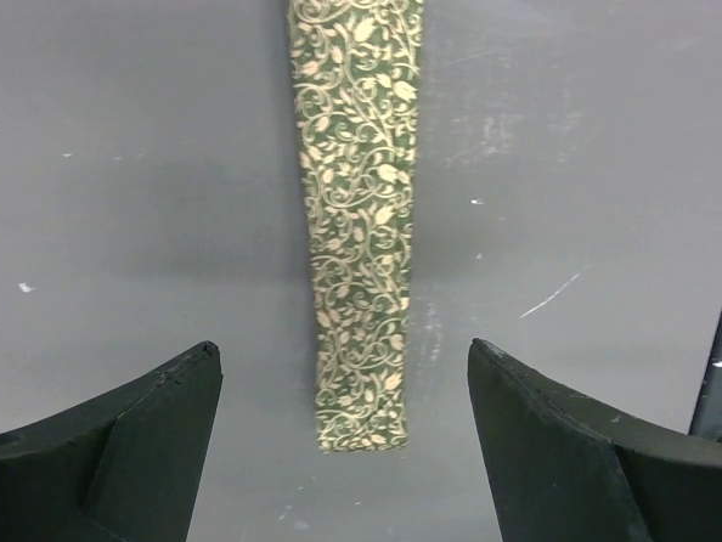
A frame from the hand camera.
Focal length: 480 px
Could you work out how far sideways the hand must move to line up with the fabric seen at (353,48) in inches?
0.1 in to the right
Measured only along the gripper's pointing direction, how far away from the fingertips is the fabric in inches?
2.7 in
